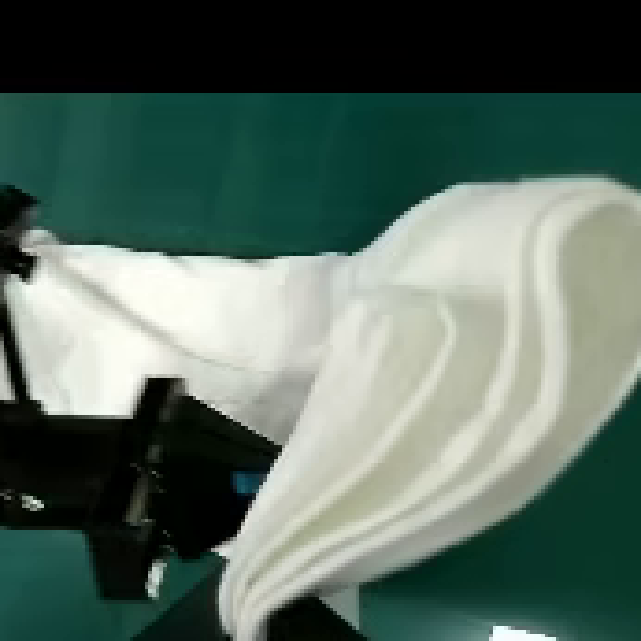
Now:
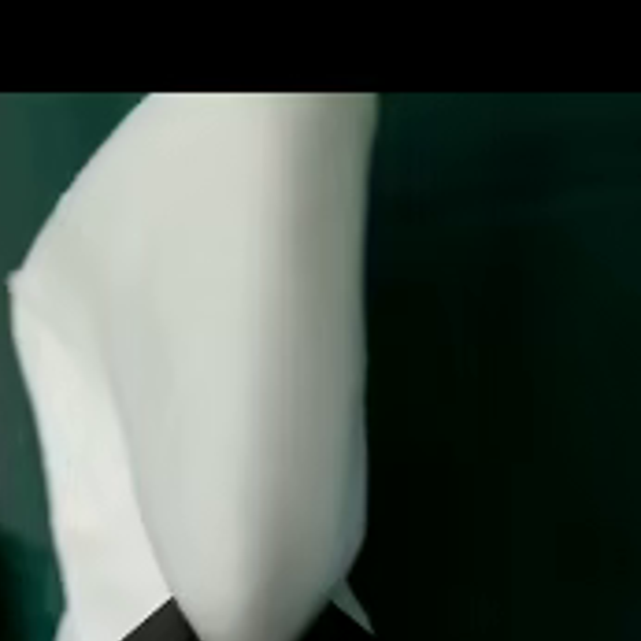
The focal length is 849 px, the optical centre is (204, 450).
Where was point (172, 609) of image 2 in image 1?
on the gripper
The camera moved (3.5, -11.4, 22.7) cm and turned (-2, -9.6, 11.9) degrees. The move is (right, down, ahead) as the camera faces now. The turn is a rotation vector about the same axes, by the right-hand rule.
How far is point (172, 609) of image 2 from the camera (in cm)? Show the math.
Same point in image 1: it moves with the camera, so can't triangulate
Depth by eye ≈ 14.0 cm
